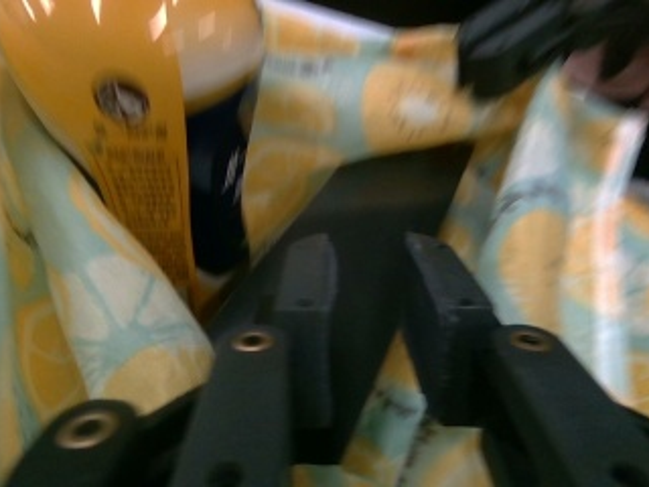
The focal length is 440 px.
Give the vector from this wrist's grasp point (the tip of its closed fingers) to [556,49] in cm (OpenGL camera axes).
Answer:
(7.8, 8.1, -5.2)

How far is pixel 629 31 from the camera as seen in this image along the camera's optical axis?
16.3 cm

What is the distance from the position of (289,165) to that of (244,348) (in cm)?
12.1

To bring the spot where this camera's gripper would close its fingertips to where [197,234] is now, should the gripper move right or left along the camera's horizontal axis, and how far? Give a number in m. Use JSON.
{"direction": "left", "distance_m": 0.049}

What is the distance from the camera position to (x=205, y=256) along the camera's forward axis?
5.70 inches

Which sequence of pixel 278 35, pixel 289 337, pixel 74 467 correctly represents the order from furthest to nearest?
pixel 278 35 > pixel 289 337 > pixel 74 467

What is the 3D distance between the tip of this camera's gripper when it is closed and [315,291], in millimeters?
33

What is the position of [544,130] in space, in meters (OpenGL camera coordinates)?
(0.075, 0.038, -0.149)

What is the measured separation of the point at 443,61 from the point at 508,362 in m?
0.137

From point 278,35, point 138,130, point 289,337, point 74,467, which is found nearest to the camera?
point 74,467

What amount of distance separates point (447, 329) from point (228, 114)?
0.074 m

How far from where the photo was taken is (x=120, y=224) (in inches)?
4.62

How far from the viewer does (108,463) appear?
0.050 metres

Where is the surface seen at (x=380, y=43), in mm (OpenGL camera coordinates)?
(21, 75, -164)

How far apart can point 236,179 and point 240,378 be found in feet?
0.283

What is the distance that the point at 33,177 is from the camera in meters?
0.089

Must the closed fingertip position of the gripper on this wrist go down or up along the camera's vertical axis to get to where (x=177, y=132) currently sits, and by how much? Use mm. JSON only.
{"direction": "up", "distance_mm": 33}

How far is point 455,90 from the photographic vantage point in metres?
0.171

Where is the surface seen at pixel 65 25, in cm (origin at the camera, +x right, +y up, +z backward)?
(-4.9, 4.1, -8.2)

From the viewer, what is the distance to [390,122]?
0.556ft

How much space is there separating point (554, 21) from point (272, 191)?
0.403 feet

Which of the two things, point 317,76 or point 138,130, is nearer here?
point 138,130

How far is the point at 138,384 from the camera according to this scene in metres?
0.075

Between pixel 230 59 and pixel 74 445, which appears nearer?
pixel 74 445

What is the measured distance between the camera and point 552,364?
0.206 ft

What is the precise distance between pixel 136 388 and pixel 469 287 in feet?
0.202
